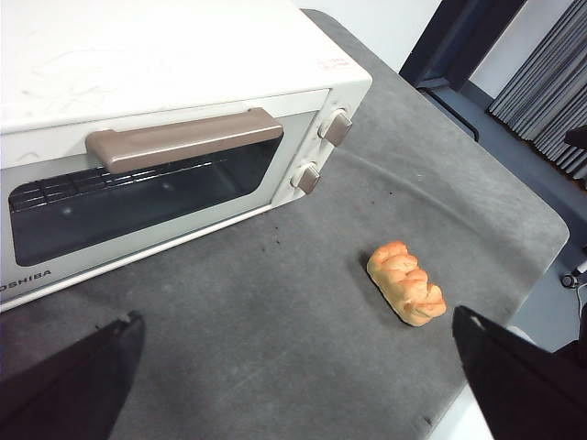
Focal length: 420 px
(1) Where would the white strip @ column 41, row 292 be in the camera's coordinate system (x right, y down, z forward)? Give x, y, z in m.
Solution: -0.201, 0.057, 0.326
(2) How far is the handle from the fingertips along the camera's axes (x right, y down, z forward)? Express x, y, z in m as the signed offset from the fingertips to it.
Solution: -0.101, -0.069, 0.114
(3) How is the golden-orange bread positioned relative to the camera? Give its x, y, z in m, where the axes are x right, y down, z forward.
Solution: 0.132, 0.091, 0.474
